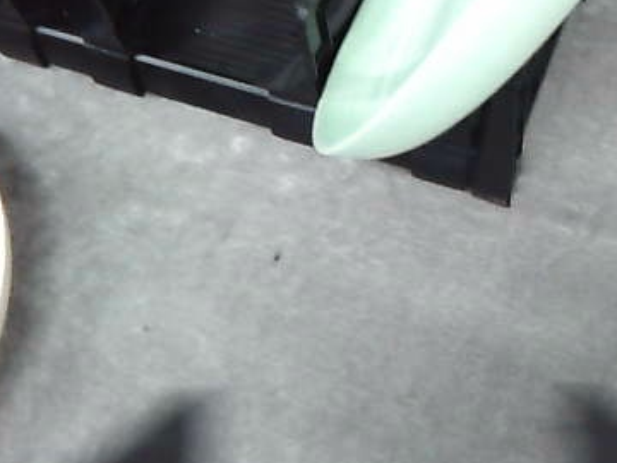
From the camera's point of view, which is nearer: the surface at 437,276 or the surface at 523,78?

the surface at 523,78

From the camera's point of view, which is nearer: the surface at 600,228 or the surface at 552,2?

the surface at 552,2

Please determine how far apart the surface at 552,2 and the surface at 600,228 are. [centimeters]

13.5 centimeters

Estimate, in the real 3D scene, the distance from the surface at 36,273 to the surface at 62,402. [centimeters]

5.6 centimeters

Measure the surface at 458,270 to the surface at 437,276, straight line. [centimeters]

0.8 centimeters

Give me the depth of the surface at 458,270. [centimeters]

28.9 centimeters

